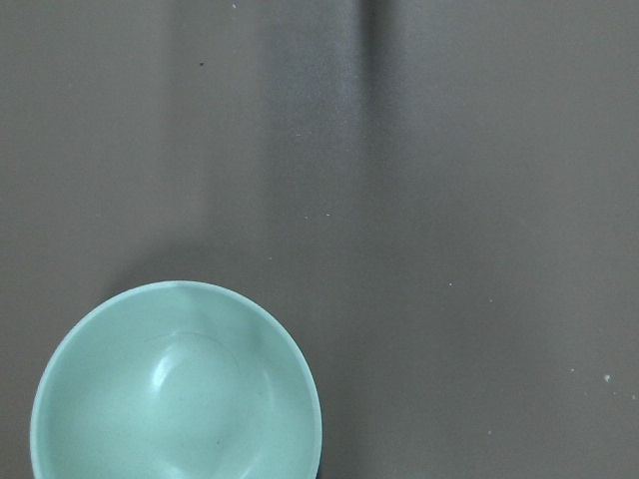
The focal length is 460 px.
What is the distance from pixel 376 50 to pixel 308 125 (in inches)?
2.56

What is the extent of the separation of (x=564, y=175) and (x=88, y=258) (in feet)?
0.957

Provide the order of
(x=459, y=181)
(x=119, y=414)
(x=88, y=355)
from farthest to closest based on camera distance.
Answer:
(x=459, y=181) > (x=119, y=414) > (x=88, y=355)

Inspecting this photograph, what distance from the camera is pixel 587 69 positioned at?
284mm

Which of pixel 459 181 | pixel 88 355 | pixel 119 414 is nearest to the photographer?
pixel 88 355

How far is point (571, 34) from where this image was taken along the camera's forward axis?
28.7 centimetres

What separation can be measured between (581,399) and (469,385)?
0.063 m

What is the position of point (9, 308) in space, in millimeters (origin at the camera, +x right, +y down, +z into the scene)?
(-188, 43, 278)

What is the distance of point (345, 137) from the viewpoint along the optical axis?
11.20 inches

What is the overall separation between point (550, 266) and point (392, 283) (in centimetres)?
9.2

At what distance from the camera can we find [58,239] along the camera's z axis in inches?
11.13

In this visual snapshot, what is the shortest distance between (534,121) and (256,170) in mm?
173

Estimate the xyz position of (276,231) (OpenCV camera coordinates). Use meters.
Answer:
(-0.027, -0.004, 0.279)

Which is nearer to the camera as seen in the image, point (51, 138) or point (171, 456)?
point (171, 456)

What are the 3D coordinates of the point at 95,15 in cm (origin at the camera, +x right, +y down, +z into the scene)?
(-14.7, -14.6, 30.1)

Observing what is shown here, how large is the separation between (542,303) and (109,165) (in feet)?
0.899

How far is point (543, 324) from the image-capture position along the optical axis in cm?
26.6

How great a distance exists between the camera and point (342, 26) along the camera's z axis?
0.964 ft

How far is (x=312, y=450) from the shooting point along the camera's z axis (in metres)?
0.212

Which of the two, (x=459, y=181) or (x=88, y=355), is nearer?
(x=88, y=355)

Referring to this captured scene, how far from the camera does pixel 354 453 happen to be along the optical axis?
261 millimetres

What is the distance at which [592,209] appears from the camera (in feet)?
0.896
